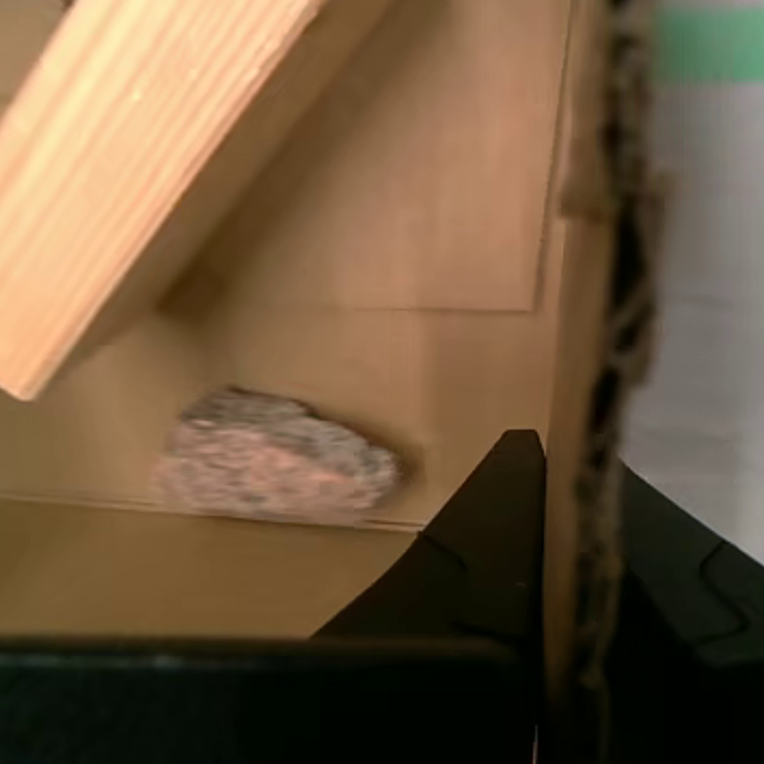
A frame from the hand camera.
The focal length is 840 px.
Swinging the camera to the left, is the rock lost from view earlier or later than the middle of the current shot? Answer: Later.
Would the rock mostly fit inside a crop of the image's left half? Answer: Yes.
